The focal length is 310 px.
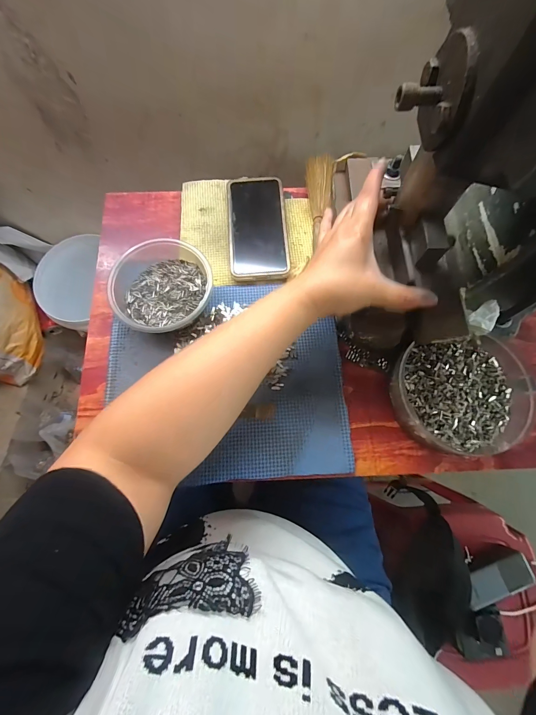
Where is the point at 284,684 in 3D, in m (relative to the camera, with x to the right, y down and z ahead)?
(0.009, 0.179, 0.167)

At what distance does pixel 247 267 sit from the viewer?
0.390 m

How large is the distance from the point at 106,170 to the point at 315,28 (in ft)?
1.507

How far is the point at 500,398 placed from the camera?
343mm

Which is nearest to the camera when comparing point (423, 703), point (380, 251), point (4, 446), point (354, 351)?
point (423, 703)

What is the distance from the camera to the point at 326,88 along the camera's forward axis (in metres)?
0.454

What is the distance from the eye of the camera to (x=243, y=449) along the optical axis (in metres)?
0.336

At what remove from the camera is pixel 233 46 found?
1.346ft

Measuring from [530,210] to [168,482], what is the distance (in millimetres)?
379

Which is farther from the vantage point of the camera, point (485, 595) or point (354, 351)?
point (485, 595)

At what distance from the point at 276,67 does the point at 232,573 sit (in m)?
0.596

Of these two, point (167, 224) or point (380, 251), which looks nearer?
point (380, 251)

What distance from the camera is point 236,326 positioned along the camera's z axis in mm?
262

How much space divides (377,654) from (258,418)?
0.686 ft

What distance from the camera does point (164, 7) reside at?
1.279ft

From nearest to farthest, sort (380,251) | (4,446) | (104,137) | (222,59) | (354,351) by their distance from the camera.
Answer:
(380,251) < (354,351) < (222,59) < (104,137) < (4,446)

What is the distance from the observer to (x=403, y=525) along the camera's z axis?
0.652 m

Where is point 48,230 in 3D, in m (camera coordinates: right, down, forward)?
(-0.724, -0.420, 1.007)

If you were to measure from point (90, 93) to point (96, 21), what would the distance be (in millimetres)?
101

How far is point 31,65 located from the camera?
47.1cm

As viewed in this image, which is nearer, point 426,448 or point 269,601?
point 269,601

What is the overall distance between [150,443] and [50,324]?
884 mm

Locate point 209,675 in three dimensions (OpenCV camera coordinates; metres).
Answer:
(-0.029, 0.160, 0.154)
